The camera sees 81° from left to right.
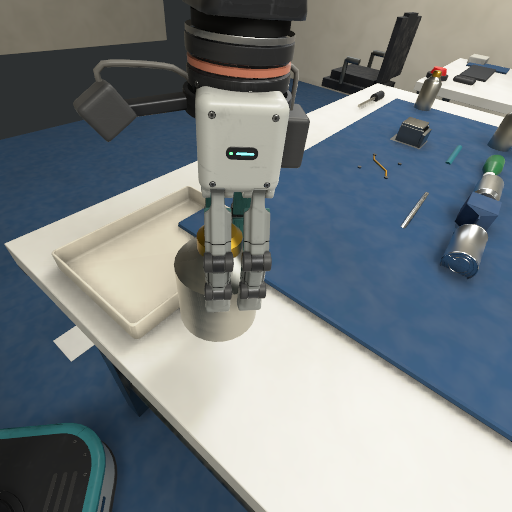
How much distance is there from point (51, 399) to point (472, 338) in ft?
3.987

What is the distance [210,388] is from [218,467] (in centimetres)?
8.0

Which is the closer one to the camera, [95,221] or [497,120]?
[95,221]

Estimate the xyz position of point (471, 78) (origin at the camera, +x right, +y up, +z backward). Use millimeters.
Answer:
(1280, 1054, -1785)

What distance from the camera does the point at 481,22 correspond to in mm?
2895

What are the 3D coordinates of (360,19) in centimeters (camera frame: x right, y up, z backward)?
(120.7, 273.1, -347.1)

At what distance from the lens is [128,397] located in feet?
2.936

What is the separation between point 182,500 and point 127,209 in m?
0.832

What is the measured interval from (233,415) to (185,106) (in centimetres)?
31.8

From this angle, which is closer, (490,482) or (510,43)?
(490,482)

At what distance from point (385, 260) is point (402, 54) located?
246.6 cm

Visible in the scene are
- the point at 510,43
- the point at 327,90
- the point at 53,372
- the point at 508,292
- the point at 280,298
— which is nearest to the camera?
the point at 280,298

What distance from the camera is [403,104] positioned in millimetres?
1261

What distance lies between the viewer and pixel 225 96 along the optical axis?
0.160 m

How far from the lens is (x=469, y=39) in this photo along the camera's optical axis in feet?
9.858

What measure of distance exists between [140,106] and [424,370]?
43.2cm

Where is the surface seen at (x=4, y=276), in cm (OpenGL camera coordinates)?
(-113.9, -9.3, -136.2)

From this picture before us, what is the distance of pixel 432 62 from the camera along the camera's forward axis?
3.270 metres

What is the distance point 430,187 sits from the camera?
757 millimetres

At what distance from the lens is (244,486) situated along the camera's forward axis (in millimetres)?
299

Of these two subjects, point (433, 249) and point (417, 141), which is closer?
point (433, 249)

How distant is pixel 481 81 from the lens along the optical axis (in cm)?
188.8

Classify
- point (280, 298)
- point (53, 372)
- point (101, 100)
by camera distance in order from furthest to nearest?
point (53, 372)
point (280, 298)
point (101, 100)
